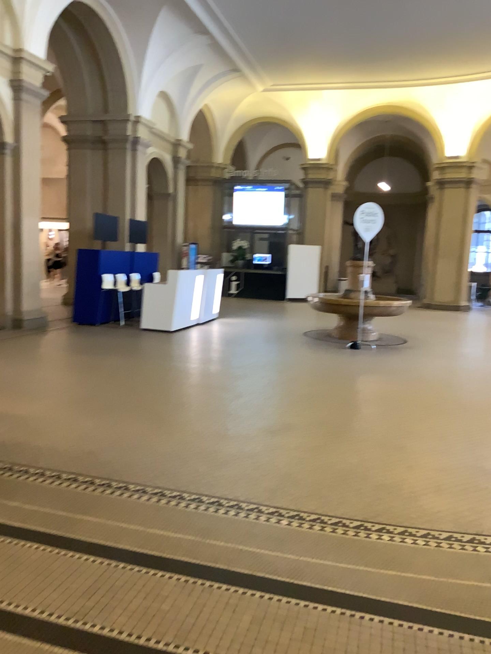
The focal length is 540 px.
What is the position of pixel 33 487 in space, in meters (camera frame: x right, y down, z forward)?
(-1.32, 1.05, 3.40)

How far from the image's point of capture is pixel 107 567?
2594mm

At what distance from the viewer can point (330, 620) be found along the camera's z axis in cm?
230

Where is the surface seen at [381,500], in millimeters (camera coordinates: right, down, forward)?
(867, 1150, 3459)

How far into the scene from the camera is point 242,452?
13.8 ft

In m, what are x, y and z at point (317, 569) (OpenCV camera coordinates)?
(0.35, 1.22, 2.66)

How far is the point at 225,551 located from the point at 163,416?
2218mm

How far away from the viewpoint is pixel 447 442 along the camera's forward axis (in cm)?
459

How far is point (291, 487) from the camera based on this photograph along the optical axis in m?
3.61

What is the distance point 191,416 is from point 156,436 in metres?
0.59

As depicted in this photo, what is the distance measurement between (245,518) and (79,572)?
99cm

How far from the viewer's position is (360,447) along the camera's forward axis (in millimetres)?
4395

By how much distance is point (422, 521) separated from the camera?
3.20 m

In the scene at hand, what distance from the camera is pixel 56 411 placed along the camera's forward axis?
4785mm

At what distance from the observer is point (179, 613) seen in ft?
7.50

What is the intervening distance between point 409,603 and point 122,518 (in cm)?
157
